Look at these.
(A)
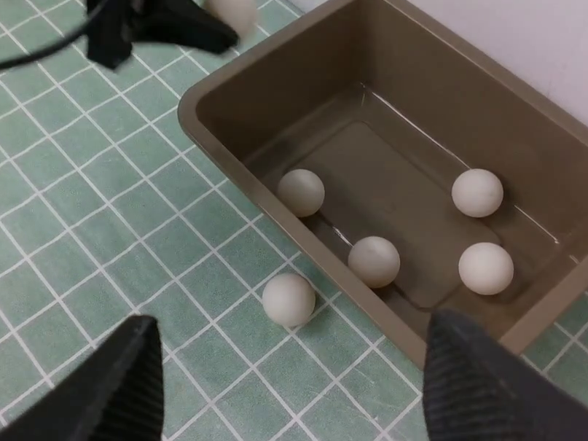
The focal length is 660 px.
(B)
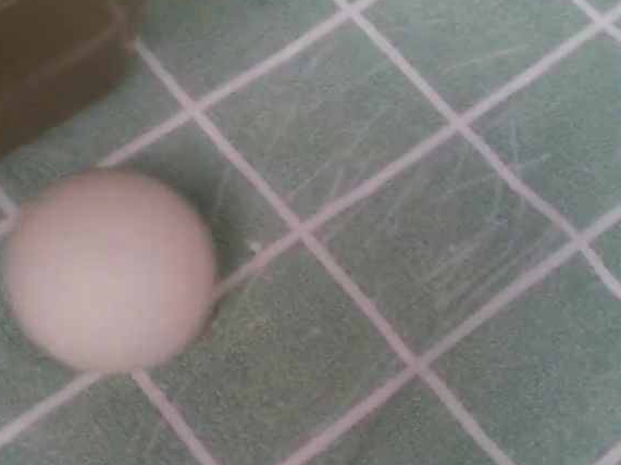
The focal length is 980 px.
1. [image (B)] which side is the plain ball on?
Left.
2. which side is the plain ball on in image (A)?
Right.
